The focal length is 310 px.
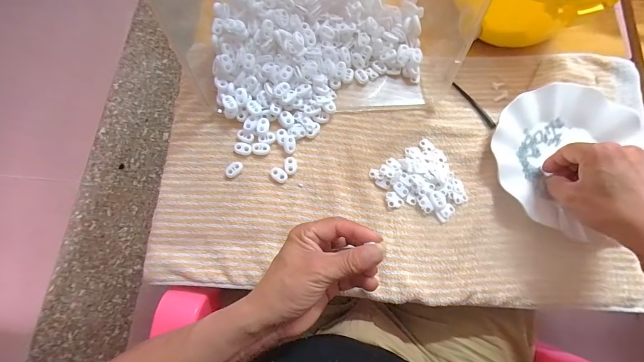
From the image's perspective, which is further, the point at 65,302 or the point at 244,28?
the point at 65,302

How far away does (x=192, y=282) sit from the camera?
342mm

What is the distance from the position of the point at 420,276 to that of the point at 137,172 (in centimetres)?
91.3

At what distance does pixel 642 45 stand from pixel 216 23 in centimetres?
58.0

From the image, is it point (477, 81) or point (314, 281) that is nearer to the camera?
point (314, 281)

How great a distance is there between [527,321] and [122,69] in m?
1.29

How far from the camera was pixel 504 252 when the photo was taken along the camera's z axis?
0.36 meters

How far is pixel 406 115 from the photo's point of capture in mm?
402

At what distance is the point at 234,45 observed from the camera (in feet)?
1.27

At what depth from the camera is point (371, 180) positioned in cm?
37.5

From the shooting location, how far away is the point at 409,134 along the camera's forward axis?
1.283 feet

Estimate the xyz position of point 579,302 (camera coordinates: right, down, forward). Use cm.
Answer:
(27.8, 13.1, 33.9)

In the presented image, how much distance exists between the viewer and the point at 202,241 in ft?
1.16

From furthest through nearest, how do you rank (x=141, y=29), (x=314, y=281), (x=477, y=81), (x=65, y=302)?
(x=141, y=29) > (x=65, y=302) > (x=477, y=81) > (x=314, y=281)

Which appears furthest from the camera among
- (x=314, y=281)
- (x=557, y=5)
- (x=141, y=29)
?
(x=141, y=29)

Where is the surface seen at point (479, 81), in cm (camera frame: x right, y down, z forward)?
(20.7, -13.1, 40.8)

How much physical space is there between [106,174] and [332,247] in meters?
0.91

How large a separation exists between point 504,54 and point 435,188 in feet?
0.75

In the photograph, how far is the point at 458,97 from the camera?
40.4cm

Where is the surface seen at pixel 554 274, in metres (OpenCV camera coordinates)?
(0.257, 0.103, 0.346)

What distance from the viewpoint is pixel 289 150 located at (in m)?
0.38

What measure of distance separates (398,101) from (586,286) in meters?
0.29

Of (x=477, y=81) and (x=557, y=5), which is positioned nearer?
(x=557, y=5)
